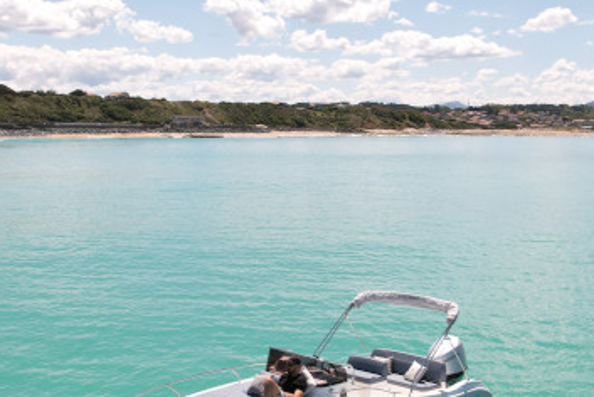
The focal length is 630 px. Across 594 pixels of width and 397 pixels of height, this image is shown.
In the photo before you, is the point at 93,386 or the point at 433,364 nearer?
the point at 433,364

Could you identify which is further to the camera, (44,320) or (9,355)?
(44,320)

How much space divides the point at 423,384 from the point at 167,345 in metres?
8.59

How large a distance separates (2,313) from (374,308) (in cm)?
1310

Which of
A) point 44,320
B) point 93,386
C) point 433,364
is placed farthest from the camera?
point 44,320

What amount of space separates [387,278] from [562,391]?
1121cm

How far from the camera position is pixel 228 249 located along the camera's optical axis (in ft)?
106

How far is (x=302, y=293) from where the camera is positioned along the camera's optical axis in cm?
2374

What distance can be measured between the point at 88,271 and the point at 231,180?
4134 cm

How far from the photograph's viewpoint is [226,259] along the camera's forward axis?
1179 inches

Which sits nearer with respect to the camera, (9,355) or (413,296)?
(413,296)

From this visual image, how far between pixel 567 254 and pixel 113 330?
22.2 meters

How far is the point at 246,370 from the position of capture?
16177mm

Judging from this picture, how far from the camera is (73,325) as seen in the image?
2005cm

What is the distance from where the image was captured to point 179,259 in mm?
30151

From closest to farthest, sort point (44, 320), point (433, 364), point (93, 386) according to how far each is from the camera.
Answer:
point (433, 364)
point (93, 386)
point (44, 320)

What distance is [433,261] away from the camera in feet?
95.9

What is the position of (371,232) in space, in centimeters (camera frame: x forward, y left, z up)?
(3711, -432, -208)

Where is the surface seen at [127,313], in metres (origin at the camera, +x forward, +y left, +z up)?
(21.32, 5.85, -3.98)

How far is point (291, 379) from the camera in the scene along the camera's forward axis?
37.2ft

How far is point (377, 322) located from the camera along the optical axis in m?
21.4

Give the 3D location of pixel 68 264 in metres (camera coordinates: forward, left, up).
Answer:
(29.05, 10.68, -3.13)

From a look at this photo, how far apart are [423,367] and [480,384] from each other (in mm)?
1229
